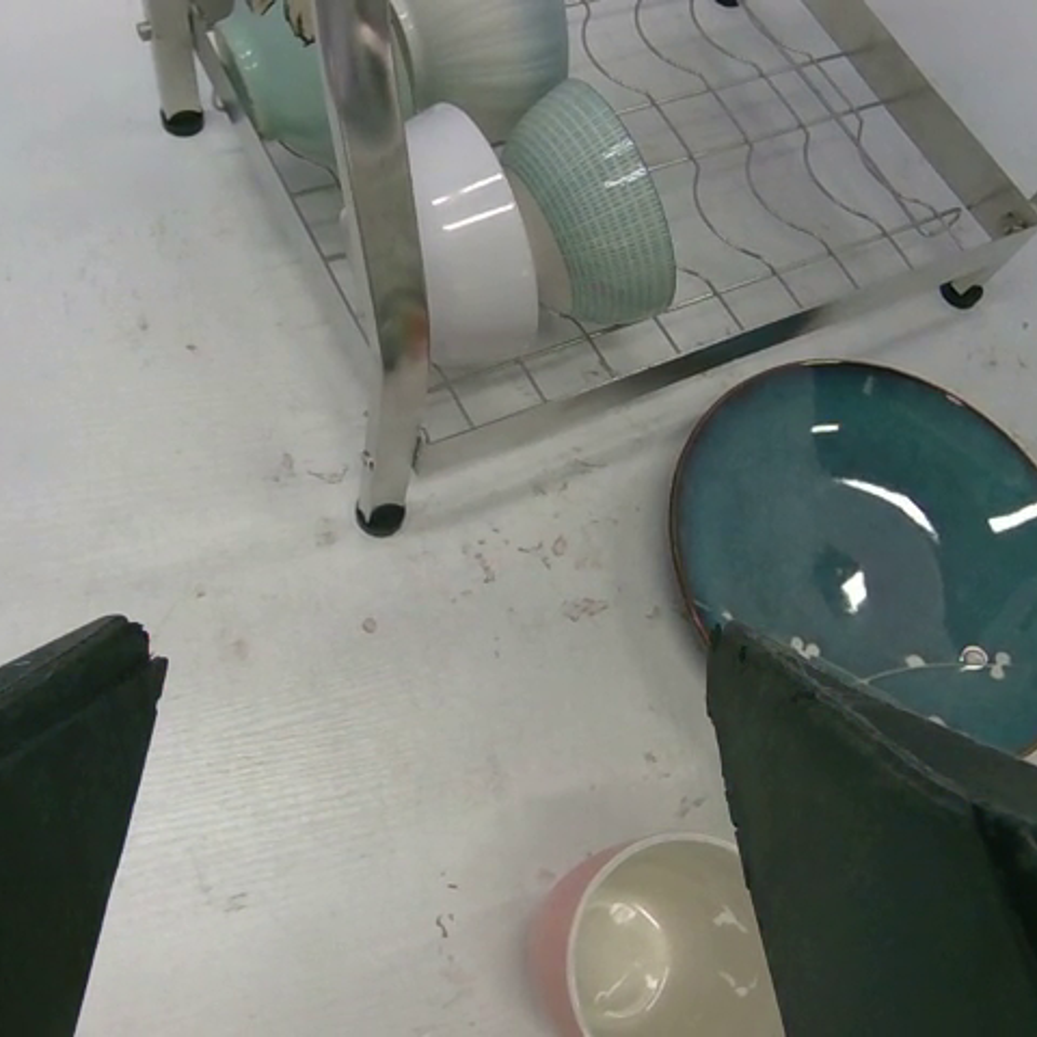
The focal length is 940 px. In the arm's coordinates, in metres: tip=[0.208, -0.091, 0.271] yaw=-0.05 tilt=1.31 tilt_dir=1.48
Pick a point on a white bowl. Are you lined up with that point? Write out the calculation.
White bowl: pixel (472, 227)
Spot straight below the gripper: (344, 826)
Error right in the image ≈ 0.029 m
Error up in the image ≈ 0.202 m
Image right, in the arm's axes = (cos(yaw), sin(yaw)) = (cos(-0.05), sin(-0.05)) = (0.999, -0.050)
Image up, in the arm's axes = (-sin(yaw), cos(yaw)) = (0.050, 0.999)
Move = error right × image right + error up × image up = 0.029 × (0.999, -0.050) + 0.202 × (0.050, 0.999) = (0.039, 0.200) m
New position = tip + move = (0.208, -0.091) + (0.039, 0.200) = (0.247, 0.109) m
Distance to move = √(0.039² + 0.200²) = 0.204 m
Lined up (within 0.02 m)? 0.204 ≥ 0.02, so no
